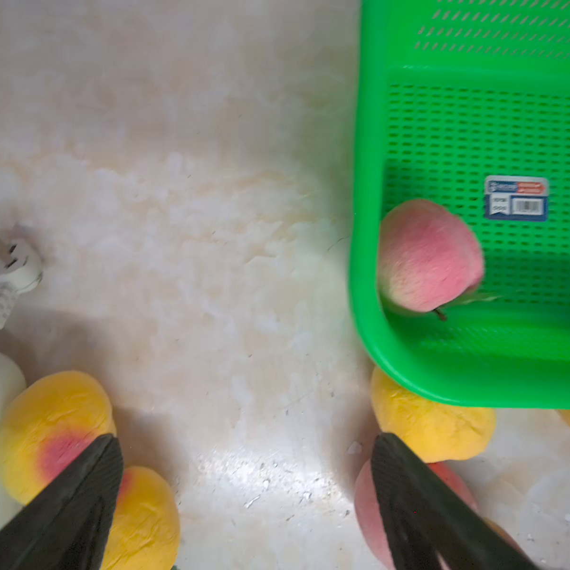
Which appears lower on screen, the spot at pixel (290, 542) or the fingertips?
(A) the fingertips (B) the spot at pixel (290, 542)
B
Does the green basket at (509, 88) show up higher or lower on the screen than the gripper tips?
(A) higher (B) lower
A
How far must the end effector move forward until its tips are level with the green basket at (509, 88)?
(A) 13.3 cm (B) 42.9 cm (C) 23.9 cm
C
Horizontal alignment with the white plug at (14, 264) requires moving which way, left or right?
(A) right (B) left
B
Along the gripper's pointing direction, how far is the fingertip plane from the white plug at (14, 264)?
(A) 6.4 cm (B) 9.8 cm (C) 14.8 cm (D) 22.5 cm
C
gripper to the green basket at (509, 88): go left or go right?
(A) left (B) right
B
